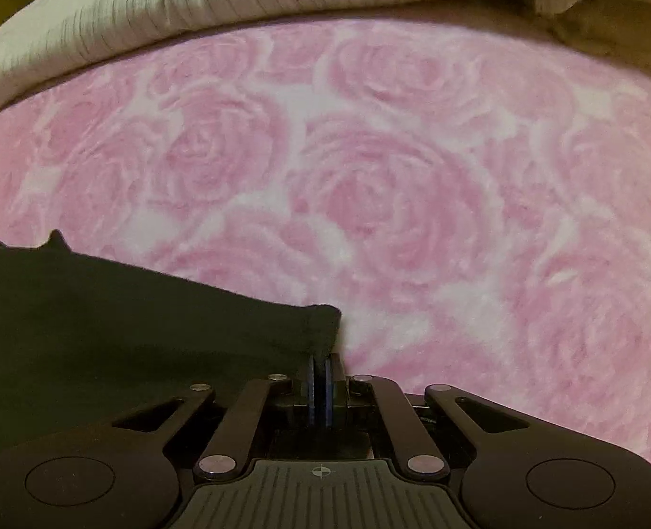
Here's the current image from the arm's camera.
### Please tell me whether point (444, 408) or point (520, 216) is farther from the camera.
point (520, 216)

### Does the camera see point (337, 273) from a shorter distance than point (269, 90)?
Yes.

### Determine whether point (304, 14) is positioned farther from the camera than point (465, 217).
Yes.

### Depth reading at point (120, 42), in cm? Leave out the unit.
31.2

